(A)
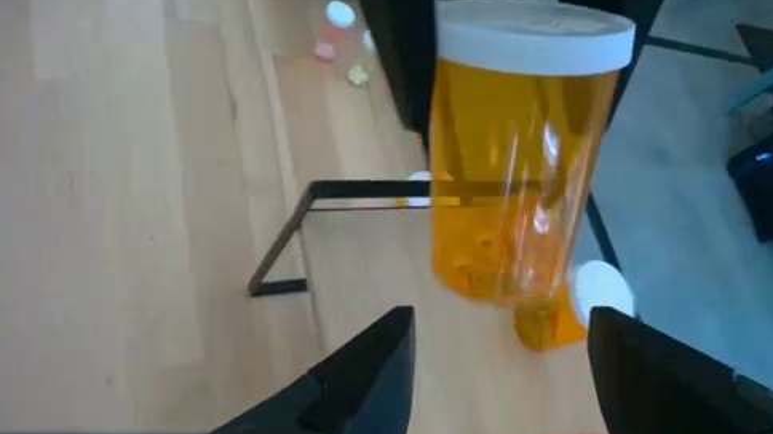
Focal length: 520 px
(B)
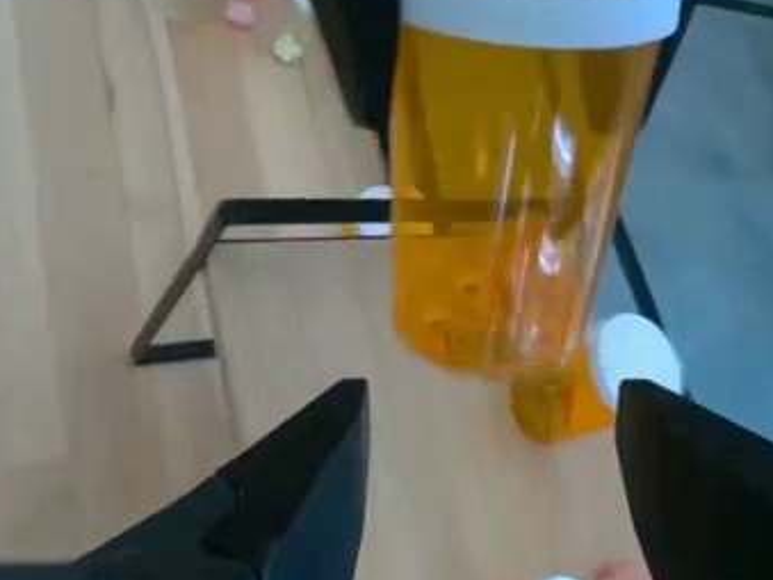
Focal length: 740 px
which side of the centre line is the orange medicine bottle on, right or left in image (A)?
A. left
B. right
B
